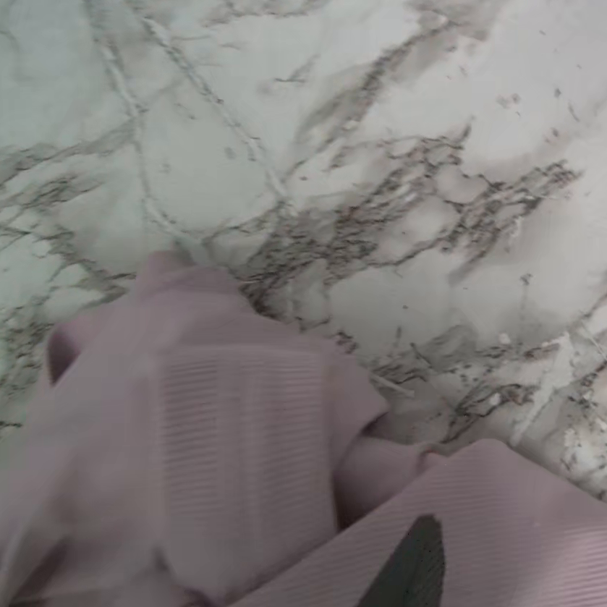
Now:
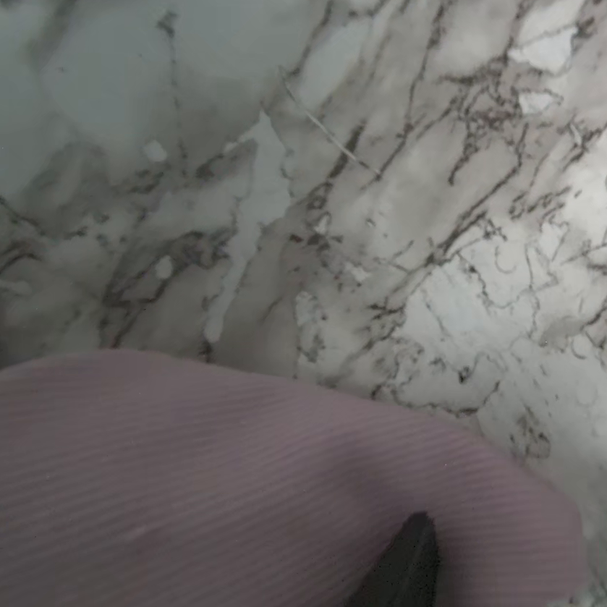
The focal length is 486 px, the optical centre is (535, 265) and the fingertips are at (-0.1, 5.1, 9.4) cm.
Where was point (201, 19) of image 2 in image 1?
[543, 280]
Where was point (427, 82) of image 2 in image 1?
out of view
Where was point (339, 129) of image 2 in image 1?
[605, 348]
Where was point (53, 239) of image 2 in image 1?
[436, 371]
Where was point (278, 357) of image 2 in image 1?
[550, 463]
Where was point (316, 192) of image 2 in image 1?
[587, 377]
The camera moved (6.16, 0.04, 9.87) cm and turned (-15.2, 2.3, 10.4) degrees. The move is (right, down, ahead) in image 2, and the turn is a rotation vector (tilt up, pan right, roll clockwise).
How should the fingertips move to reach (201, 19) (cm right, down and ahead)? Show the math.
Match in image 1: (543, 280)
Lens distortion: small
With the camera's turn undone = (543, 280) rotated by (15.2, -2.3, -10.4) degrees = (514, 150)
Shift in x = 514 - 201 = 313 px
Pixels from centre = 514 - 535 = -21 px
Depth = (focal length * move right - pixels from centre * move ahead) / shift = (486 * 6.16 - (-21) * 9.87) / 313 = (2993.76 - (-207.27)) / 313 = 3201.03 / 313 = 10.2 cm
Right of the camera ≈ -7.1 cm
Down from the camera ≈ -4.9 cm
Offset = (right, down, depth) - fingertips = (-7.1, -4.9, 10.2) - (-0.1, 5.1, 9.4) = (-7.0, -10.0, 0.8) cm
If I closed now, would that point be between the fingertips? no
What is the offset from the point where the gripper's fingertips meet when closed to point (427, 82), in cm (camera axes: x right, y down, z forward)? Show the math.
Match in image 1: out of view, so can't triangulate
Estimated depth ≈ 9.8 cm
Right of the camera ≈ -2.2 cm
Down from the camera ≈ -3.5 cm
Offset = (right, down, depth) - fingertips = (-2.2, -3.5, 9.8) - (-0.1, 5.1, 9.4) = (-2.1, -8.6, 0.4) cm
If I closed now, would that point be between the fingertips? no
